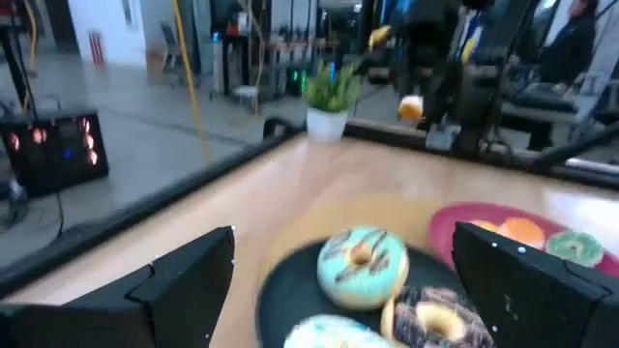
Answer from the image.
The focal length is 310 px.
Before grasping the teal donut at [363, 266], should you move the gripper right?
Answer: yep
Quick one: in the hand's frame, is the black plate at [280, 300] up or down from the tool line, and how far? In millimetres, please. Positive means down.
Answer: 133
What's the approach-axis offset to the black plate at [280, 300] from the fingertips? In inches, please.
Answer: 4.6
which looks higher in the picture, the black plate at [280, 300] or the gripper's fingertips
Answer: the gripper's fingertips
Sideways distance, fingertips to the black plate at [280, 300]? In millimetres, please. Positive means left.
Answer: 37
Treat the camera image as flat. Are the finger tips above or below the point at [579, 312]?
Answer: above
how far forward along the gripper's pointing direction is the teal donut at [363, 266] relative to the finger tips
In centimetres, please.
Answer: 13.4
